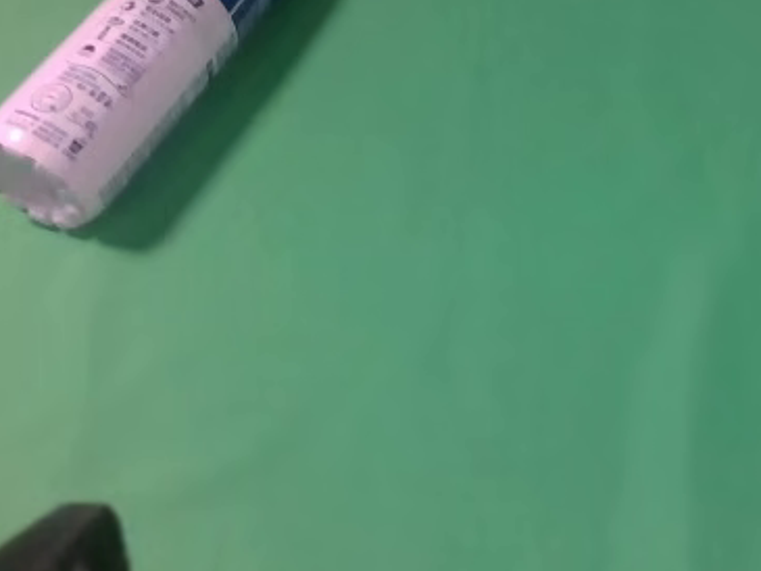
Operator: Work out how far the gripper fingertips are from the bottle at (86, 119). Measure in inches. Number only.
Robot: 14.7
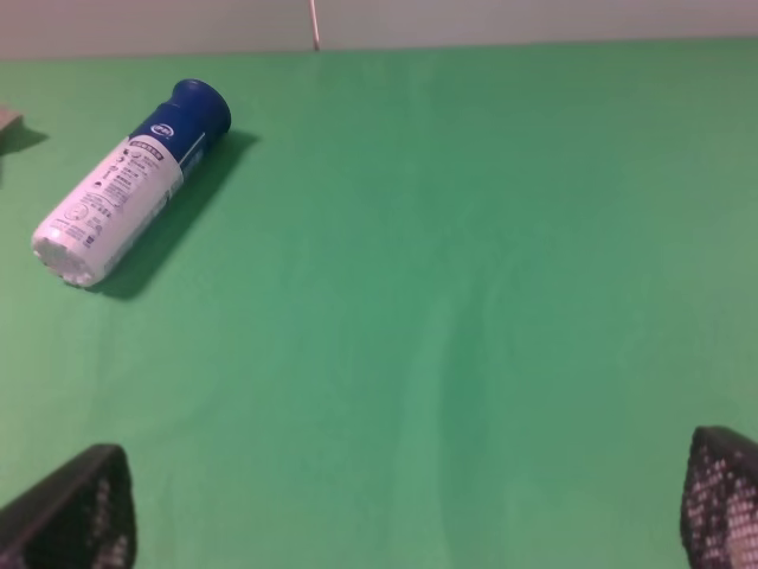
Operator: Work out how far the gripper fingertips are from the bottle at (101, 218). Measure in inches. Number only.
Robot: 14.8
